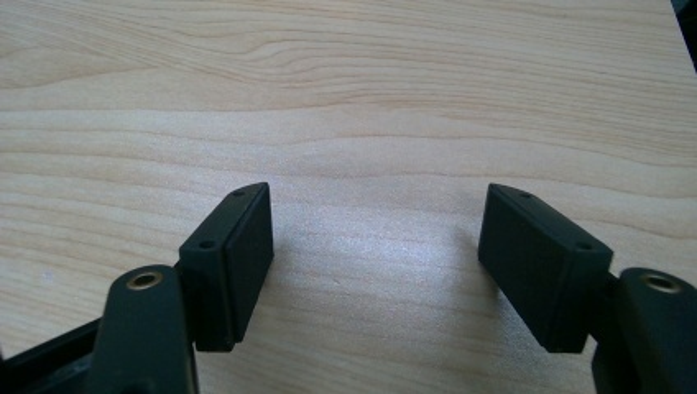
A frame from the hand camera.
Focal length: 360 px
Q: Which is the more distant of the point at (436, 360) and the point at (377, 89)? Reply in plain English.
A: The point at (377, 89) is further away.
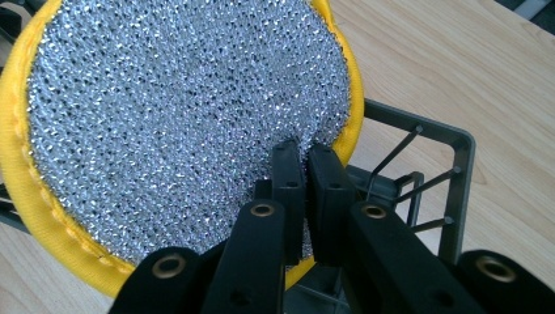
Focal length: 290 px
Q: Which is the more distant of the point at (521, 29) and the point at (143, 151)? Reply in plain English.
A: The point at (521, 29) is further away.
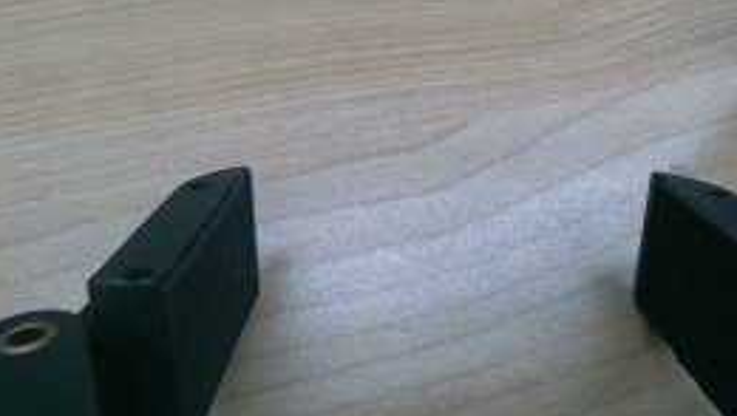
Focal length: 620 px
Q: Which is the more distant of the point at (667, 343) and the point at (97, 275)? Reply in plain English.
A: The point at (667, 343) is further away.
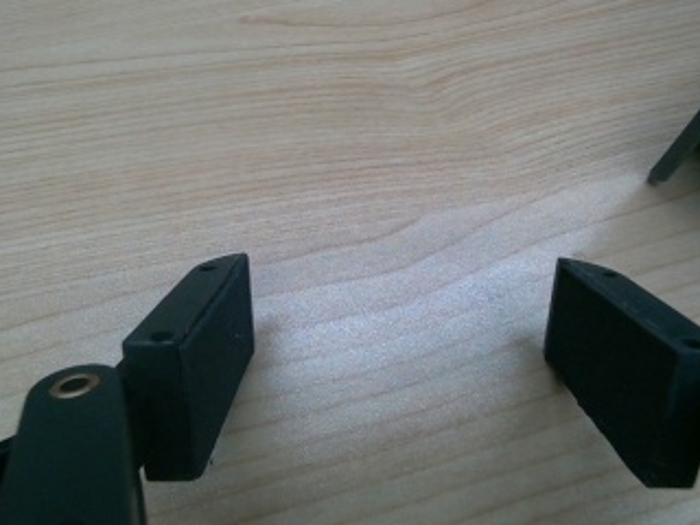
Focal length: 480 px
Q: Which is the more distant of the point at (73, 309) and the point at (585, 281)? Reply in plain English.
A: The point at (73, 309) is further away.
